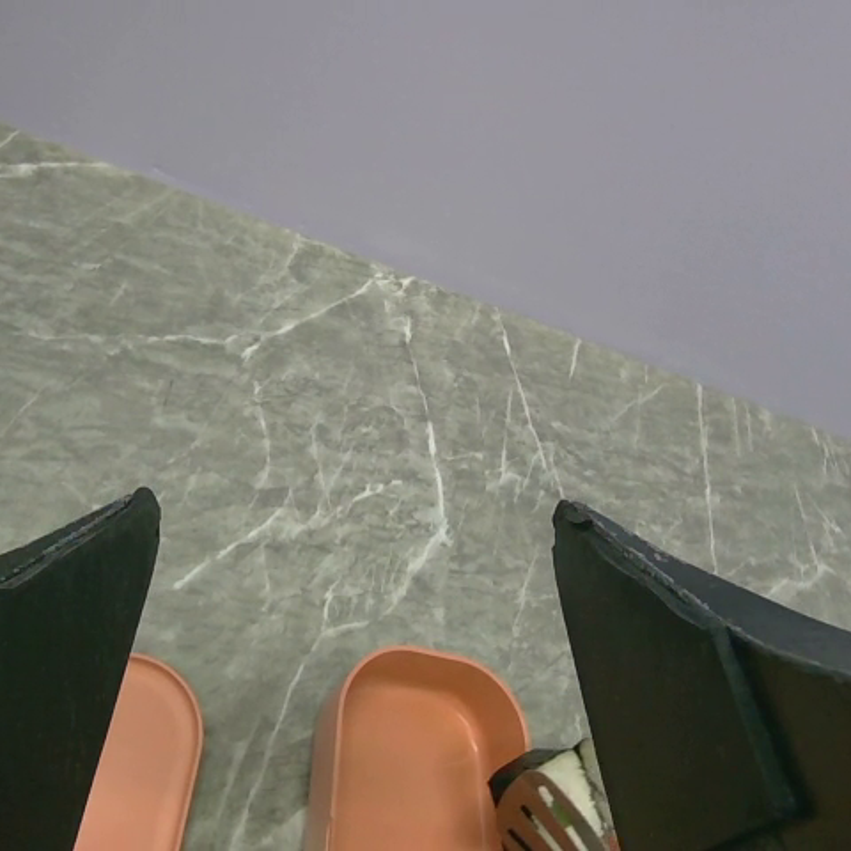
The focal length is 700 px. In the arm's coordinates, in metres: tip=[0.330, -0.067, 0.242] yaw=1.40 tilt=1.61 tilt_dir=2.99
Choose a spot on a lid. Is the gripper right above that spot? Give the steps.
Lid: pixel (149, 754)
Spot straight below the gripper: (157, 782)
Error right in the picture ≈ -0.006 m
Error up in the picture ≈ 0.010 m
Picture right, in the arm's axes = (cos(yaw), sin(yaw)) = (cos(1.40), sin(1.40)) = (0.170, 0.985)
Picture up, in the arm's axes = (-sin(yaw), cos(yaw)) = (-0.985, 0.170)
Move = error right × picture right + error up × picture up = -0.006 × (0.170, 0.985) + 0.010 × (-0.985, 0.170) = (-0.011, -0.004) m
Goal = tip + move = (0.330, -0.067) + (-0.011, -0.004) = (0.319, -0.071) m
Length of the move = √((-0.011)² + (-0.004)²) = 0.012 m
Lined up (within 0.02 m)? 0.012 < 0.02, so yes
